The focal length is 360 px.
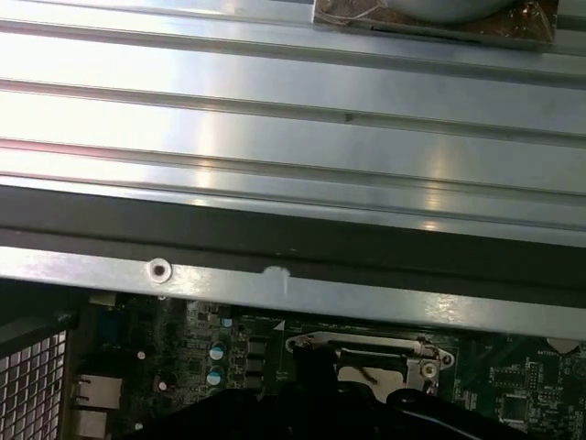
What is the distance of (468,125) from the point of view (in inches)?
9.70

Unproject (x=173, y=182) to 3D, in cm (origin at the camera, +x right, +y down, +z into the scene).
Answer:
(-8.0, -2.8, 24.4)

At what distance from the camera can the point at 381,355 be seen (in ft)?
0.720

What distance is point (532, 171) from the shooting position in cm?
24.6

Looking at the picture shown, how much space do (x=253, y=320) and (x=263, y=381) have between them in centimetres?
3.8

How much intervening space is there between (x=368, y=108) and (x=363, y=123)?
0.41 inches

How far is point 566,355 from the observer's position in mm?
223

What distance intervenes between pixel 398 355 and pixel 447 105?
0.168 m

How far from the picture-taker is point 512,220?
0.804ft

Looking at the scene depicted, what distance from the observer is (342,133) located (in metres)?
0.247

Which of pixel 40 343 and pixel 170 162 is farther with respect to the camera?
pixel 170 162

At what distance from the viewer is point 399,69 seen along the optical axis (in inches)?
9.73

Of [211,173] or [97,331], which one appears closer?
[97,331]

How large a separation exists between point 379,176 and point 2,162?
25.0cm

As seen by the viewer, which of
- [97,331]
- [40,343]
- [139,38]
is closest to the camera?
[40,343]

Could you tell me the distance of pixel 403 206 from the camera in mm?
247

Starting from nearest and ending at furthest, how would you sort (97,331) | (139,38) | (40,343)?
(40,343)
(97,331)
(139,38)

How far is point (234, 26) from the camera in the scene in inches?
9.67

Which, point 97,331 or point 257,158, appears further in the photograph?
point 257,158

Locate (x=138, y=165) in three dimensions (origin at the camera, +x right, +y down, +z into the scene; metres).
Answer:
(-0.104, -0.040, 0.243)

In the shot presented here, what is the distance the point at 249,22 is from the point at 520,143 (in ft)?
0.668

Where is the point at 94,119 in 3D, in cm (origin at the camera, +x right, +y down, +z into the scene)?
(-13.0, -6.9, 23.6)

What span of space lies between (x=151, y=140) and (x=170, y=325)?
121mm
